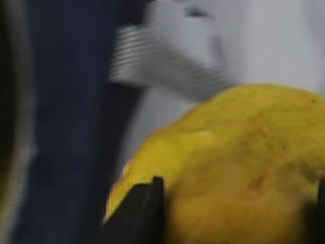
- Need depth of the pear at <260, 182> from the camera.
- 10.8 cm.
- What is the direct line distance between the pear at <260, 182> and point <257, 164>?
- 0.4 cm.
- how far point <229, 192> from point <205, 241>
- 0.9 cm.
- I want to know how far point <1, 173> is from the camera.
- 21.4 cm.
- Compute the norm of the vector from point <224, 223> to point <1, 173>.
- 12.7 cm.
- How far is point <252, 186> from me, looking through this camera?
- 10.7 cm.
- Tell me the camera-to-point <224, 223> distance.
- 10.4 cm.
